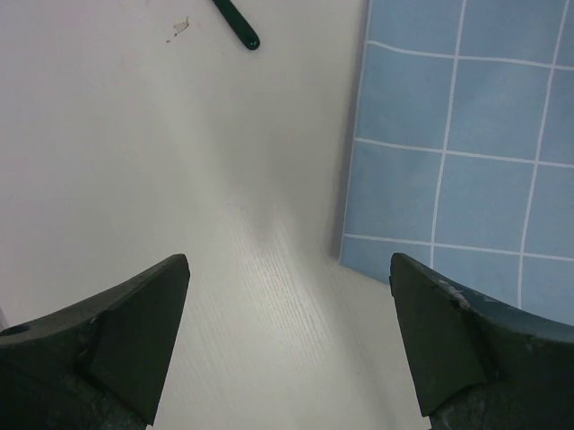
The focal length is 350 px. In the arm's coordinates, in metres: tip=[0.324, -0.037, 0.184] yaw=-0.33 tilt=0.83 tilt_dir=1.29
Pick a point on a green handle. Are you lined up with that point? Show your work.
Green handle: pixel (239, 26)
Where the gripper would land, going straight down: (298, 225)
Error right in the picture ≈ -0.050 m
Error up in the picture ≈ 0.173 m
Picture right, in the arm's axes = (cos(yaw), sin(yaw)) = (cos(-0.33), sin(-0.33)) = (0.946, -0.324)
Picture up, in the arm's axes = (-sin(yaw), cos(yaw)) = (0.324, 0.946)
Move = error right · picture right + error up · picture up = -0.050 · (0.946, -0.324) + 0.173 · (0.324, 0.946) = (0.009, 0.180) m
Target = tip + move = (0.324, -0.037) + (0.009, 0.180) = (0.333, 0.143) m
Length of the move = √(0.009² + 0.180²) = 0.180 m
Lined up (within 0.02 m)? 0.180 ≥ 0.02, so no
